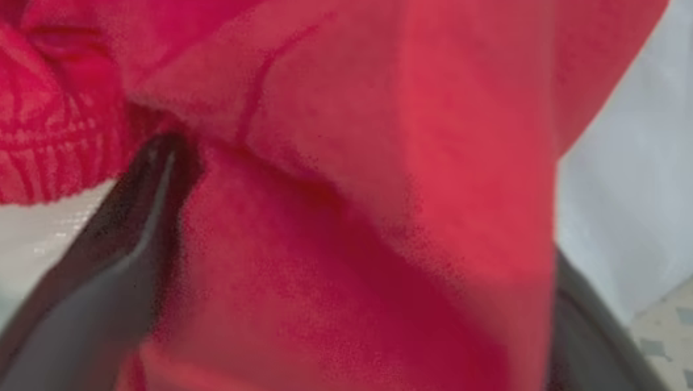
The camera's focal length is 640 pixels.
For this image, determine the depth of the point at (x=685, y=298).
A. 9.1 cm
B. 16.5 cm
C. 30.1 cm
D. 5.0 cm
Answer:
B. 16.5 cm
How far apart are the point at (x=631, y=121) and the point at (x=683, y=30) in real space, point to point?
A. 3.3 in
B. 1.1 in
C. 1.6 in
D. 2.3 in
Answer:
B. 1.1 in
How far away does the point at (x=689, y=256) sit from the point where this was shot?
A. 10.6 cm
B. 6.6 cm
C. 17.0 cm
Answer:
C. 17.0 cm
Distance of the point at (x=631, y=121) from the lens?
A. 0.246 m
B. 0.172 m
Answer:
B. 0.172 m
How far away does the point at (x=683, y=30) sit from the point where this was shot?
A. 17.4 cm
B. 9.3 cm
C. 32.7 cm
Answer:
A. 17.4 cm
